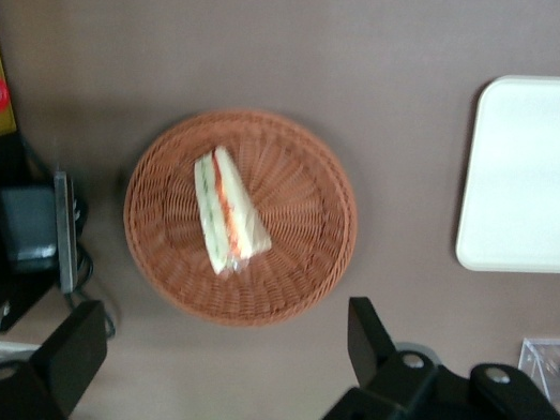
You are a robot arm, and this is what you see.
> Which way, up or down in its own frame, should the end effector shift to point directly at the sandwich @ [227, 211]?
Down
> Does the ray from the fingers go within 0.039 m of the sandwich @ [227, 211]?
Nope
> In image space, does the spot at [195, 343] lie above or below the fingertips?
Below
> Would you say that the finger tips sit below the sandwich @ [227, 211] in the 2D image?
Yep
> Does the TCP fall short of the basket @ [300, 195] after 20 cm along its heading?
Yep
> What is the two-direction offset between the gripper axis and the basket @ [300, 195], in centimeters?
4.0 cm right, 4.8 cm down
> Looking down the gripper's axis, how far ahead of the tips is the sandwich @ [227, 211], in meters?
Approx. 0.308 m
